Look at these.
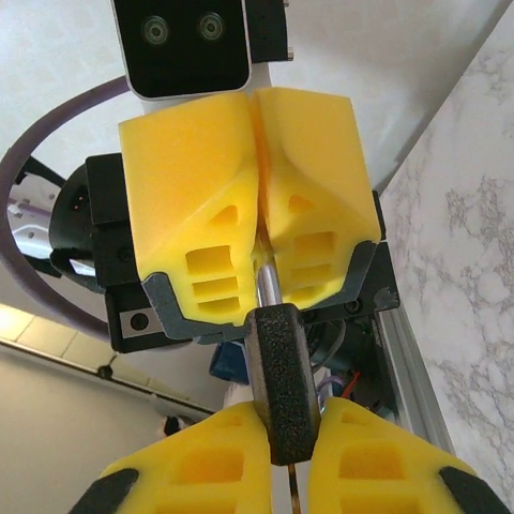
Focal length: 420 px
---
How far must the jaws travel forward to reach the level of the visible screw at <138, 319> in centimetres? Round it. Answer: 5 cm
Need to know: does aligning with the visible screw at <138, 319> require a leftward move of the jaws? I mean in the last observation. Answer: yes
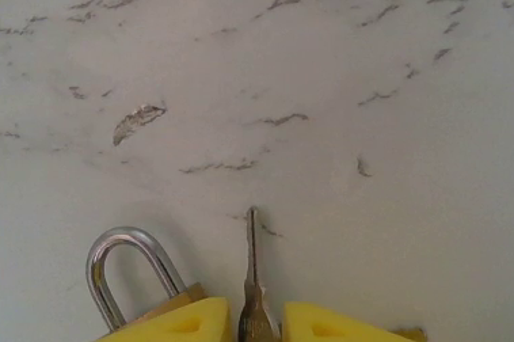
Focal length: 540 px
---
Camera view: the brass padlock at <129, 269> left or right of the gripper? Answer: left
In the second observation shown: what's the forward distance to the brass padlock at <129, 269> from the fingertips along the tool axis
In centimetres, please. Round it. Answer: 2 cm
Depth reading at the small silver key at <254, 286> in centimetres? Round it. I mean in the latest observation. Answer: 10 cm
